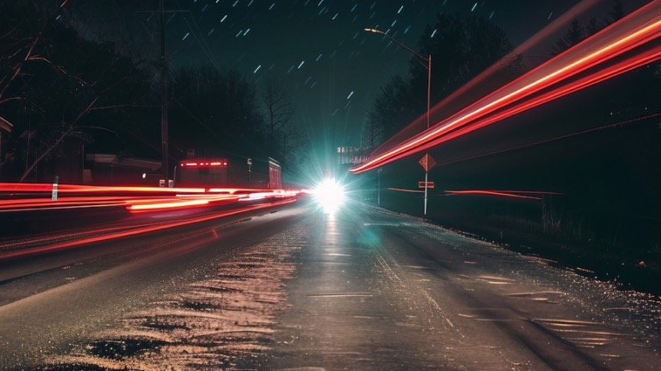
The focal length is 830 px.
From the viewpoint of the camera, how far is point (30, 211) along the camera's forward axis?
109 feet

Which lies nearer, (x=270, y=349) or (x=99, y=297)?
(x=270, y=349)

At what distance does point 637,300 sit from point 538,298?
1.39 metres

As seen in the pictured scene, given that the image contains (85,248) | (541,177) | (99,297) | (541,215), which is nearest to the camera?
(99,297)

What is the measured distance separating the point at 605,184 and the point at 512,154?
454 inches

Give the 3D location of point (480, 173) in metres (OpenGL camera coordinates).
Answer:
(10.35, 0.84, -57.02)

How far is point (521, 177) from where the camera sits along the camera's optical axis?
156 feet

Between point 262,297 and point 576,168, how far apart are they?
34411 mm

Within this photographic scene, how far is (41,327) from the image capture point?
352 inches

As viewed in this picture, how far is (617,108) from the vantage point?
48.0 meters

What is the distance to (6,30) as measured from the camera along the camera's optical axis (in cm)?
2856

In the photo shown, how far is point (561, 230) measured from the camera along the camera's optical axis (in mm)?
25243

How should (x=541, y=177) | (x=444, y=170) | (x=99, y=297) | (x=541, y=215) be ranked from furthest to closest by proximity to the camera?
1. (x=444, y=170)
2. (x=541, y=177)
3. (x=541, y=215)
4. (x=99, y=297)

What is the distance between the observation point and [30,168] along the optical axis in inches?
1551

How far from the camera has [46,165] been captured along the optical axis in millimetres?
54262

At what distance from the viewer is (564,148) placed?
4511cm

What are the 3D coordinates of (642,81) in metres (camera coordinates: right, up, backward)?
(19.17, 6.38, -50.21)

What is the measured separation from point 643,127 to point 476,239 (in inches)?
989

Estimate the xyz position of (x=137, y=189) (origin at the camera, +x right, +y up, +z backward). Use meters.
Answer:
(-9.08, -0.21, -39.92)

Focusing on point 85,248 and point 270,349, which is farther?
point 85,248

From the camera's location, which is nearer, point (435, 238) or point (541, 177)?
point (435, 238)

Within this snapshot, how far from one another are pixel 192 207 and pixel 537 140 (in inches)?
836

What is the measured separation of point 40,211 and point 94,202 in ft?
19.9
